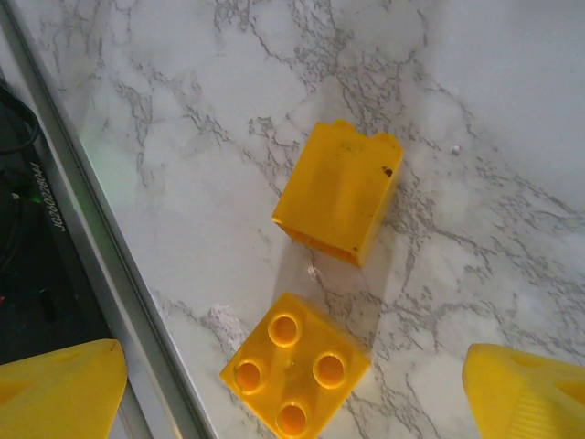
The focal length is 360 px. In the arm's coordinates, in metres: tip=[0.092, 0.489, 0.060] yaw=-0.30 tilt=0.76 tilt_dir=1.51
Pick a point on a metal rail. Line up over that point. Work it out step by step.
Metal rail: at (101, 238)
Spot straight below the gripper: (308, 357)
Error right in the picture ≈ -0.105 m
Error up in the picture ≈ 0.050 m
Picture right, in the arm's axes = (cos(yaw), sin(yaw)) = (cos(-0.30), sin(-0.30)) = (0.955, -0.296)
Picture up, in the arm's axes = (-sin(yaw), cos(yaw)) = (0.296, 0.955)
Move = error right × picture right + error up × picture up = -0.105 × (0.955, -0.296) + 0.050 × (0.296, 0.955) = (-0.085, 0.079) m
Goal = tip + move = (0.092, 0.489) + (-0.085, 0.079) = (0.007, 0.568) m
Length of the move = √((-0.085)² + 0.079²) = 0.116 m
Lined up before moving (within 0.02 m)? 0.116 ≥ 0.02, so no
